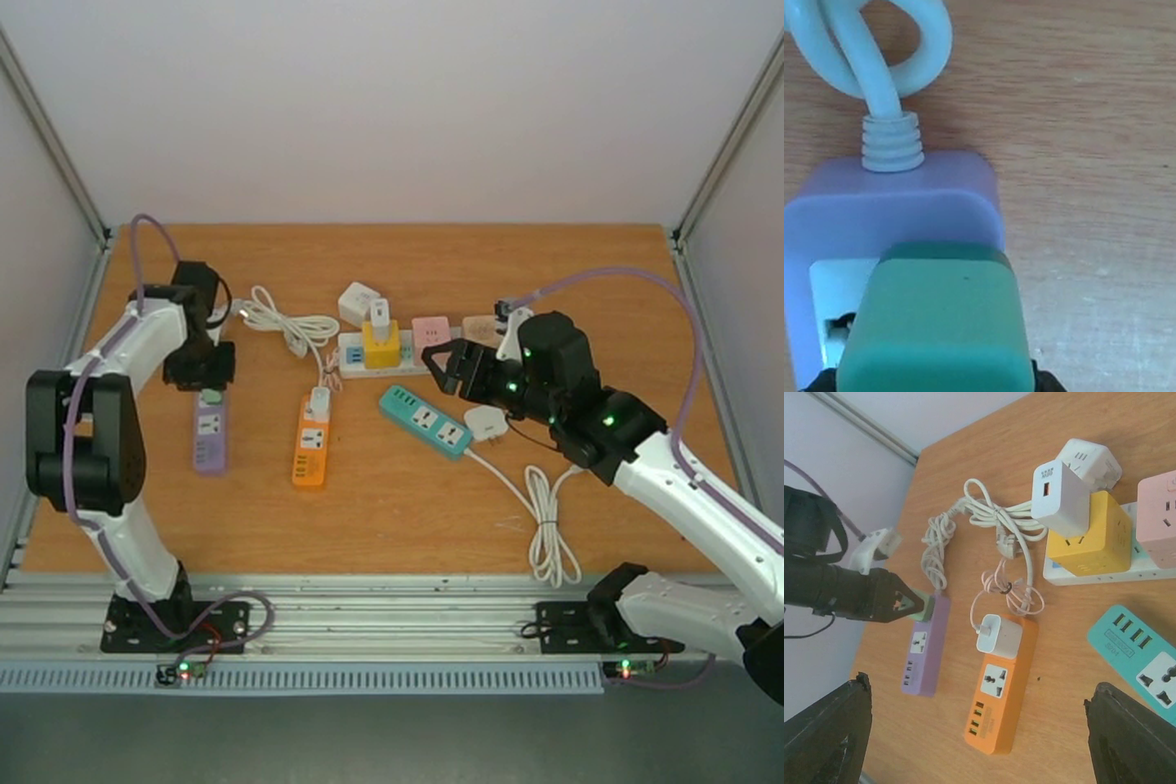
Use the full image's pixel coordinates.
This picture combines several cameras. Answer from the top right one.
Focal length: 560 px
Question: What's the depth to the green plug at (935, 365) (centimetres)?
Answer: 7.4 centimetres.

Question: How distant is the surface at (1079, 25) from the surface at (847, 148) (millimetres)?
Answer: 63 millimetres.

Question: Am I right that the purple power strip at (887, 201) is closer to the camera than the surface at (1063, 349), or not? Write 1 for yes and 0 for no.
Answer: 1

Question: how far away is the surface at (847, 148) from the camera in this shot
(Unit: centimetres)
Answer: 13.9 centimetres.

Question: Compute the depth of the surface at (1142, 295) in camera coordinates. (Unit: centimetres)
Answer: 15.3 centimetres.

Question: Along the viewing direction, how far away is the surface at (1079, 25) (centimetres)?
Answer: 13.2 centimetres.

